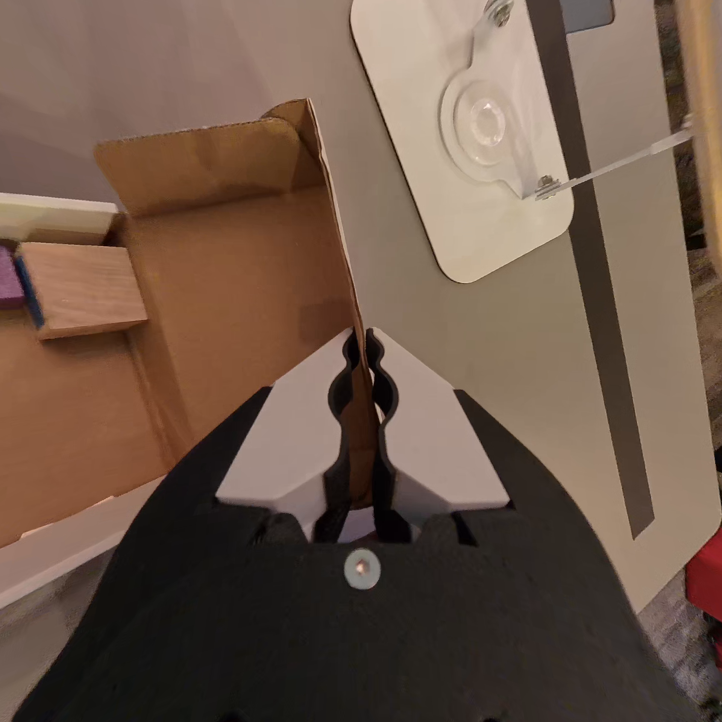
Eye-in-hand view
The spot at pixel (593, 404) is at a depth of 346 millimetres.
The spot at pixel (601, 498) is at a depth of 367 millimetres.
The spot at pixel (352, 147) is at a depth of 228 millimetres.
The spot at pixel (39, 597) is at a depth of 189 millimetres.
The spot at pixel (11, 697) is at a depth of 189 millimetres.
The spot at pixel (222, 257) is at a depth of 154 millimetres.
